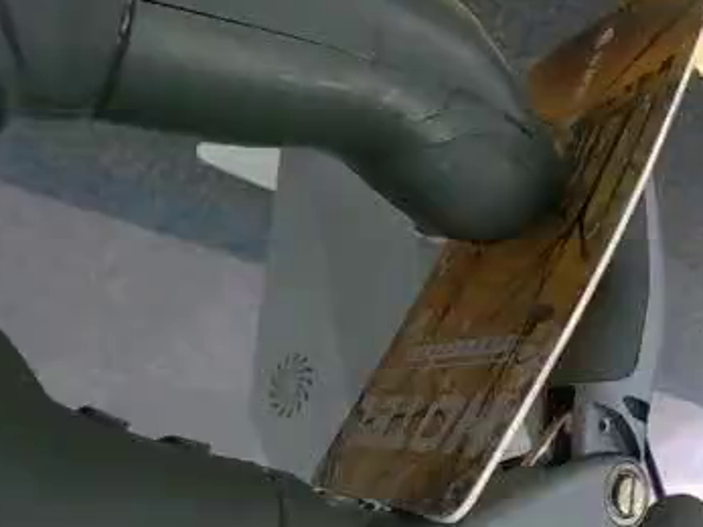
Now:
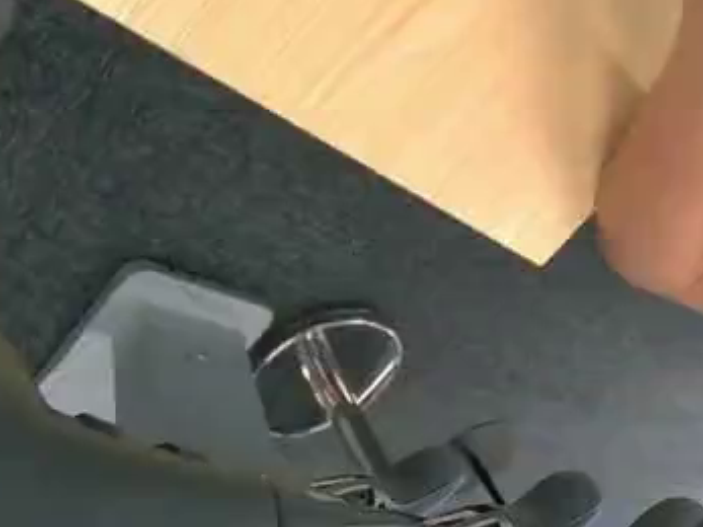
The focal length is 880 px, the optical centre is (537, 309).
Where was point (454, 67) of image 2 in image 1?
out of view
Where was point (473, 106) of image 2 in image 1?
out of view
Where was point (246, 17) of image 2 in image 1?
out of view
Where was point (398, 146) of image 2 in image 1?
out of view
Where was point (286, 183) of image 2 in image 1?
out of view
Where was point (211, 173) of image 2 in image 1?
out of view
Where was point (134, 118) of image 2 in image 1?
out of view
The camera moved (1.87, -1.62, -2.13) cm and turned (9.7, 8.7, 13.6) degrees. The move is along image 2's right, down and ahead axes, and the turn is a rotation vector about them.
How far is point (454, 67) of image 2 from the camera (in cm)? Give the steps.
In image 1: out of view, so can't triangulate
Depth by eye ≈ 44.5 cm
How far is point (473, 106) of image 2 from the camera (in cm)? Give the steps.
In image 1: out of view, so can't triangulate
Depth by eye ≈ 47.0 cm
